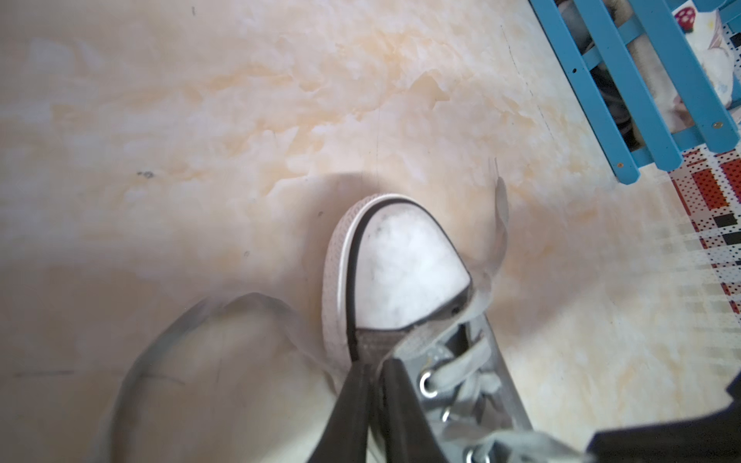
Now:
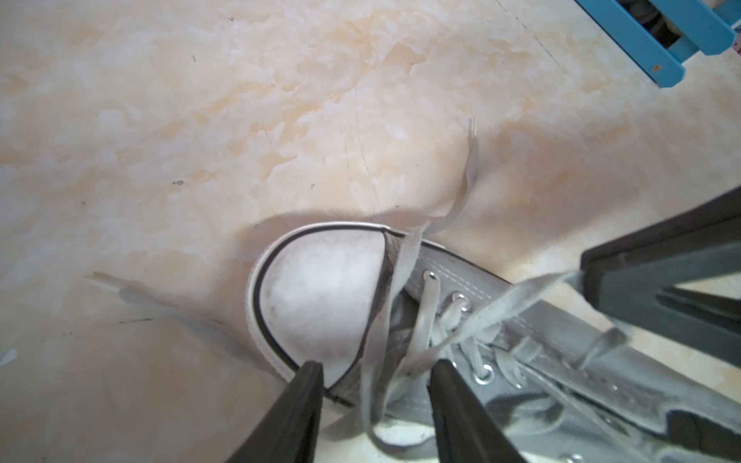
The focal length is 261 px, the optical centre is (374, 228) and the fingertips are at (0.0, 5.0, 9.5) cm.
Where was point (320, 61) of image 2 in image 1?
[346, 67]
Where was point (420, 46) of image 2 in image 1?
[445, 83]
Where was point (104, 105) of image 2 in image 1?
[45, 33]
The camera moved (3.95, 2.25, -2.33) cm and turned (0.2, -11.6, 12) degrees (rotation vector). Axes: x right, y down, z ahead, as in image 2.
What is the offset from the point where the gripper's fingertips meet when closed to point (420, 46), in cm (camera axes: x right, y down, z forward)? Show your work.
Match in image 1: (445, 83)
Lens distortion: small
With the camera's turn undone = (445, 83) rotated by (-0.2, 11.6, -12) degrees = (470, 56)
Parallax in x = 470 - 420 = 50 px
Pixels from centre = 470 - 374 = 96 px
Depth = (focal length · move right - pixels from centre · move ahead) / parallax = (261 · 3.95 - 96 · (-2.33)) / 50 = (1030.95 - (-223.68)) / 50 = 1254.63 / 50 = 25.1 cm
Right of the camera ≈ 4.4 cm
Down from the camera ≈ -16.4 cm
Offset = (right, down, depth) - fingertips = (4.4, -16.4, 25.1) - (0.0, 5.0, 9.5) = (4.4, -21.4, 15.6) cm
Is that point where the fingertips would close? no
